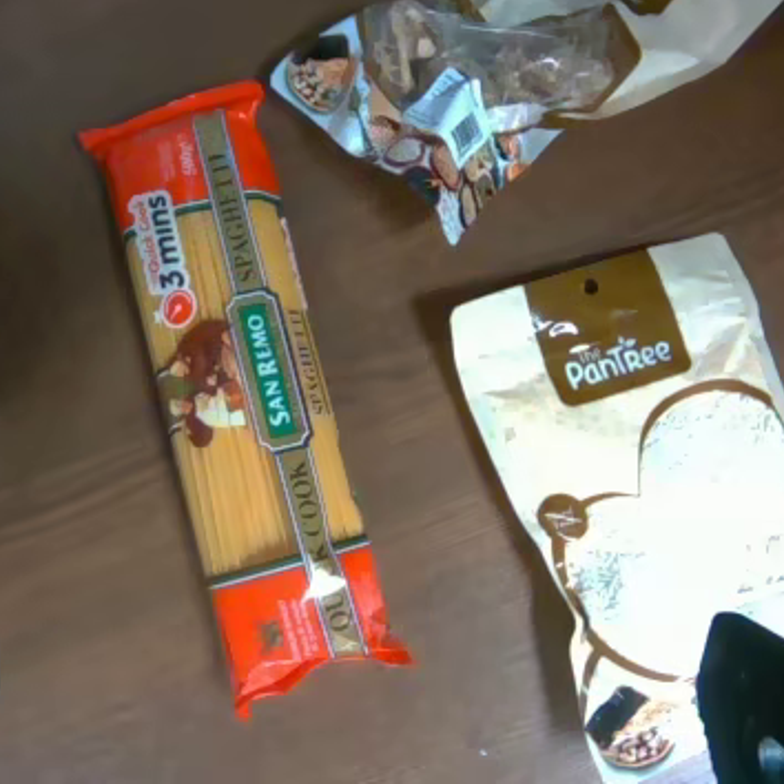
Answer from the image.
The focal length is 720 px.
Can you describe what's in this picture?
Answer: A red-ended packet of San Remo spaghetti lies on a dark brown wooden surface beside a pale The Pantree pouch and another partly visible food pouch, with a black object at the lower right edge.
Is the gap between the fingertips and the point at pixel (687, 475) smaller than 60 cm? (yes/no)
Answer: Yes
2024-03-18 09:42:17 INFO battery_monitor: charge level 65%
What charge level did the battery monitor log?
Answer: The battery monitor logged a charge level of 65%.
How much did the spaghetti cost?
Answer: Can't tell from the photo.
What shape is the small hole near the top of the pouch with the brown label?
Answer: Round
